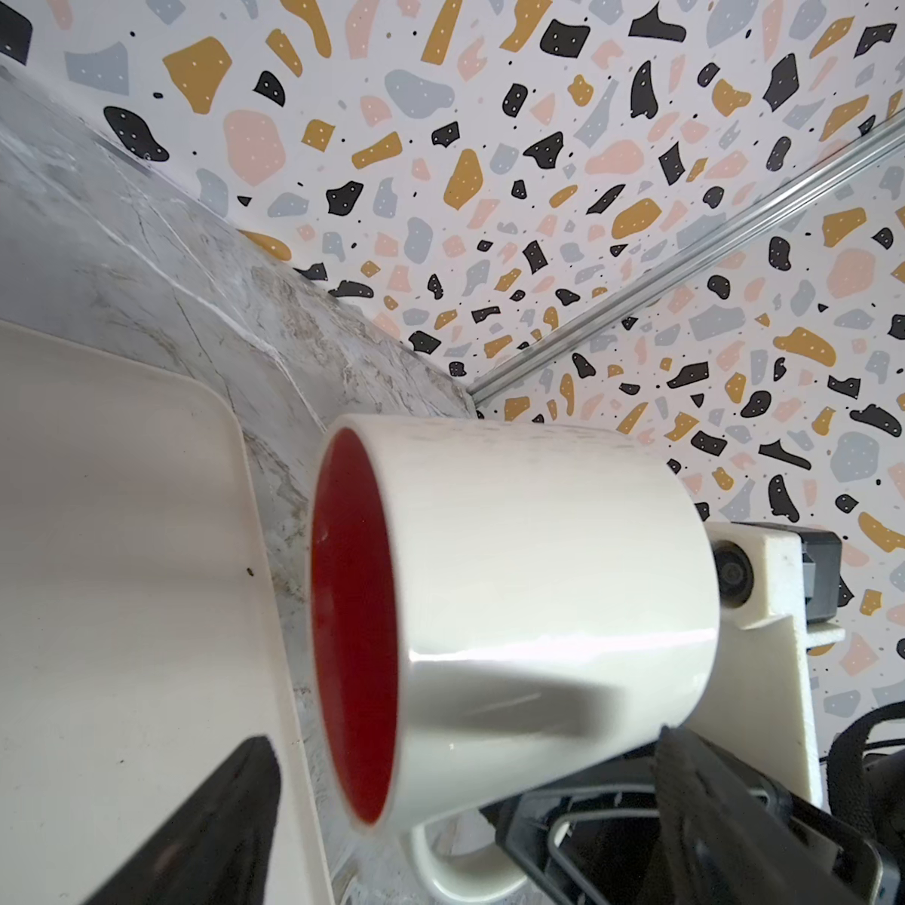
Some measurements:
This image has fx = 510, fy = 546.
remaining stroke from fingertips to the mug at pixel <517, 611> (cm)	0.7
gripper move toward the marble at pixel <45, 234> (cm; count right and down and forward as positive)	[-25.8, -7.0, +27.3]
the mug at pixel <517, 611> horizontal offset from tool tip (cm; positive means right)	+0.8
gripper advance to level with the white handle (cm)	0.7
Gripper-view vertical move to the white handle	down
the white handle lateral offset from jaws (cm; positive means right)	-0.1
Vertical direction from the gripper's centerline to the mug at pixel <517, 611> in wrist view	up
